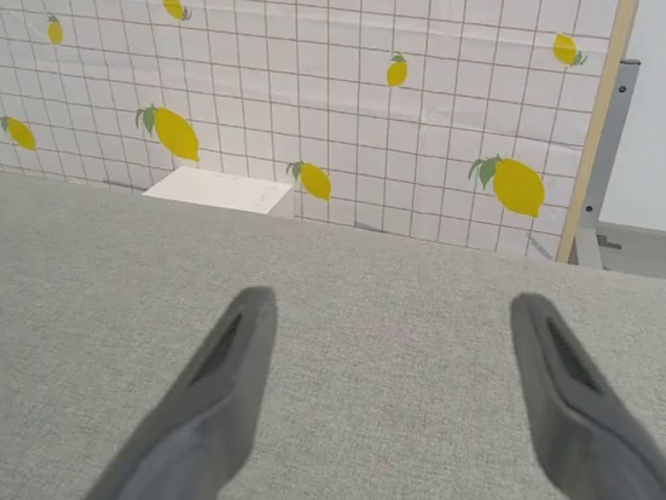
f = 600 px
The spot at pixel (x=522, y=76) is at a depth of 83.8 centimeters.
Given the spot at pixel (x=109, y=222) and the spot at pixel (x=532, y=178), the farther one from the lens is the spot at pixel (x=532, y=178).
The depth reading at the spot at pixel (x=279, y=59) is 94.3 centimeters.
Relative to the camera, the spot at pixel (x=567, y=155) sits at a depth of 87.1 centimeters.
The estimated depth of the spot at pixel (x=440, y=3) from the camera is 82.6 centimeters.
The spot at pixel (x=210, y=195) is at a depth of 101.0 centimeters.
